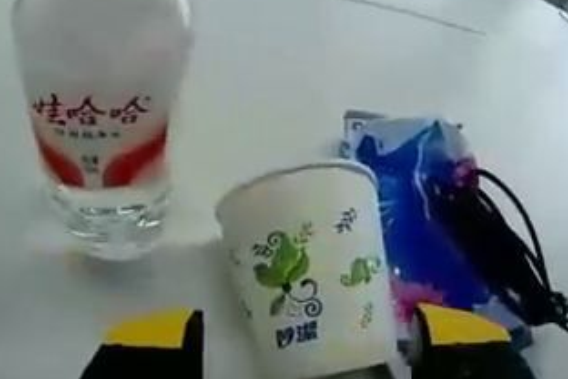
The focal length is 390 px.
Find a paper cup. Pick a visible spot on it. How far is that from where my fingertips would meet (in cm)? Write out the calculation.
Where the fingertips would meet: pixel (300, 293), depth: about 12.4 cm
Paper cup: pixel (304, 270), depth: about 13.0 cm
Ahead = object depth - fingertip depth = 13.0 - 12.4 = 0.6 cm
Right of the fingertips: about 0.1 cm
Down from the fingertips: about -0.7 cm
Straight-line distance = sqrt(ahead^2 + right^2 + down^2) = sqrt(0.6^2 + 0.1^2 + (-0.7)^2) = 0.9 cm
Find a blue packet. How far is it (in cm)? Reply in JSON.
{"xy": [415, 203], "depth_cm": 20.7}
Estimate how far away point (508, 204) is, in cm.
29.0
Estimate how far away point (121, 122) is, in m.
0.100
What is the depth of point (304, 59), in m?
0.334
